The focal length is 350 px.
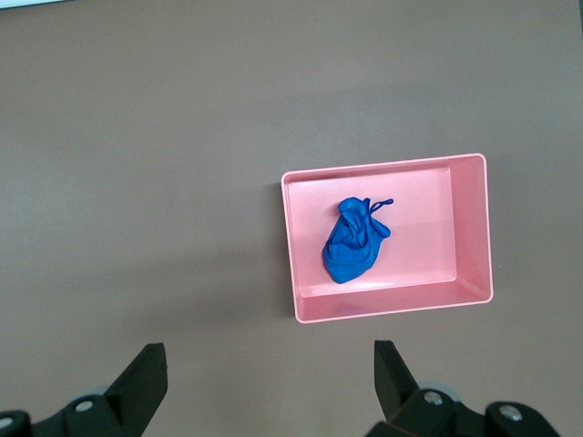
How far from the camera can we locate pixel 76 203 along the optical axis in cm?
62.7

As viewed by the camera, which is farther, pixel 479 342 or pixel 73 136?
pixel 479 342

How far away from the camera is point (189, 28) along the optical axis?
604 mm

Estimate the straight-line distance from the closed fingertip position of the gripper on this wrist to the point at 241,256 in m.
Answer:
0.484

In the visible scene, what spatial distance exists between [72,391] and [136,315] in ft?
0.632

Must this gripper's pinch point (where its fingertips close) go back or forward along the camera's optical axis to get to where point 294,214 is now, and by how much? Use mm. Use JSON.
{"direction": "forward", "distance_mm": 473}

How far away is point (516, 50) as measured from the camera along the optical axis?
0.617 meters

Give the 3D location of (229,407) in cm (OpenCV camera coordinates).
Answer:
(-12.3, 35.6, 66.5)

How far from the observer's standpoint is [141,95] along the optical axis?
61.3cm

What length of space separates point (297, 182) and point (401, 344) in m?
0.360

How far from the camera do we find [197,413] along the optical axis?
665 mm

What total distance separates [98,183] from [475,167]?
2.110 ft

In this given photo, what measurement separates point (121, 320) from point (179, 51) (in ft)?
1.620

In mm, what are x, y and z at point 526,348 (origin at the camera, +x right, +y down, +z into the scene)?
(444, 245, 665)

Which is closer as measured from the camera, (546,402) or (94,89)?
(94,89)

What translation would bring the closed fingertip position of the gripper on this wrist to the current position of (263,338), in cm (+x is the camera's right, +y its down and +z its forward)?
(-4.5, 16.0, 49.0)

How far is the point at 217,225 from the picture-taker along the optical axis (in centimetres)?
63.5

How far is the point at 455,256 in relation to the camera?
0.648 m

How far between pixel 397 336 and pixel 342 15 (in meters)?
0.585

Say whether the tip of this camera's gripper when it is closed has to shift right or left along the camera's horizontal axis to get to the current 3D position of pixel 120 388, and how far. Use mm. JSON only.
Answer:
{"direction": "left", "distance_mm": 47}

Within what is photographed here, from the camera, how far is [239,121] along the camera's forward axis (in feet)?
2.032

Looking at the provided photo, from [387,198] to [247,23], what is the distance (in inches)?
15.48

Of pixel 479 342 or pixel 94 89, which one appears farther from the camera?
pixel 479 342

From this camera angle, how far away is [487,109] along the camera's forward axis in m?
0.625

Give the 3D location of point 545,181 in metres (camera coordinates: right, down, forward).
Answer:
(0.459, -0.070, 0.638)
